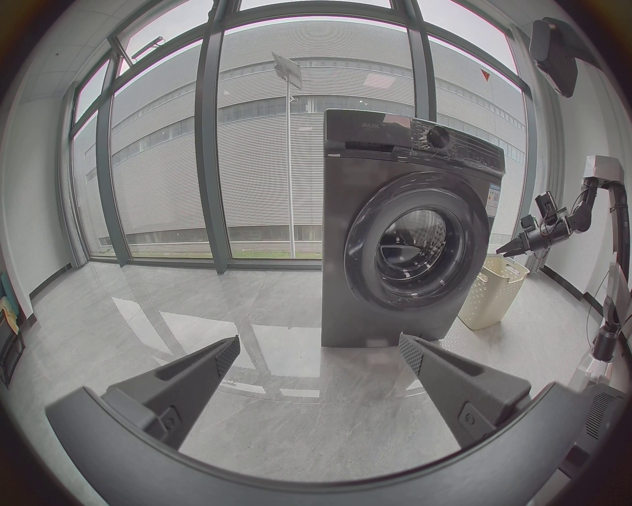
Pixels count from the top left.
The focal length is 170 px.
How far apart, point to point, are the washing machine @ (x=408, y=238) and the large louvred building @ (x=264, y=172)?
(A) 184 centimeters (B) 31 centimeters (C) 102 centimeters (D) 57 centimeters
C
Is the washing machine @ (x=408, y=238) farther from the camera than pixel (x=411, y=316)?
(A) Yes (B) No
B
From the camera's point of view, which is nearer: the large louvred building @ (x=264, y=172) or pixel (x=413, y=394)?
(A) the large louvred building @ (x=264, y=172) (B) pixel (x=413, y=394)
B
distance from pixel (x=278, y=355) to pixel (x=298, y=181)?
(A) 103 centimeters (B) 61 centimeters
A
